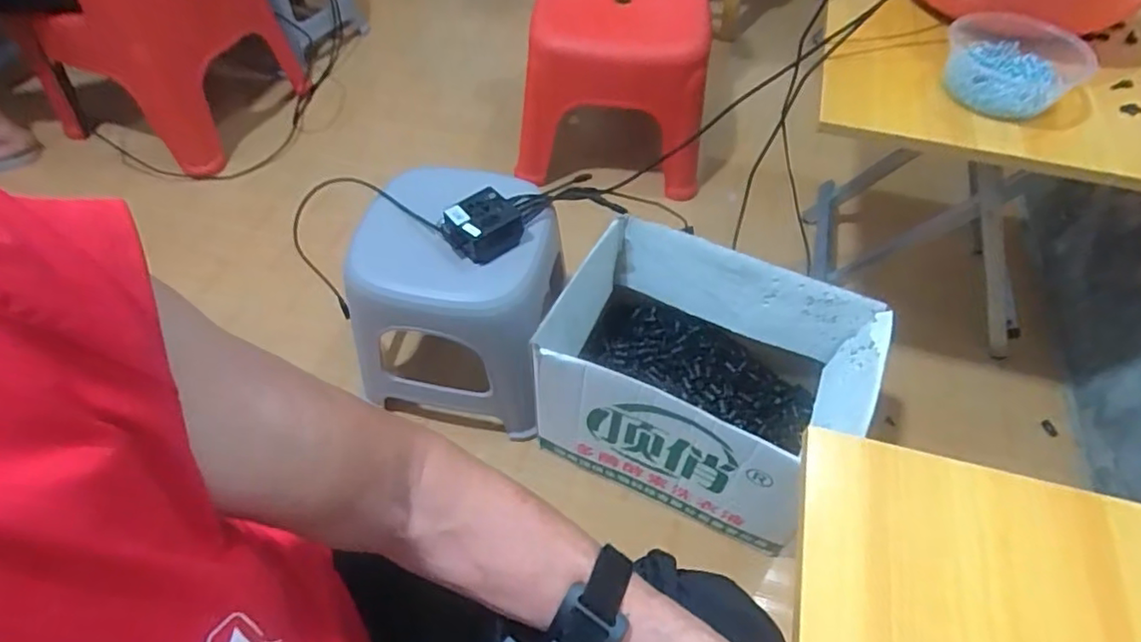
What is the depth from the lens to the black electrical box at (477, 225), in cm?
81.2
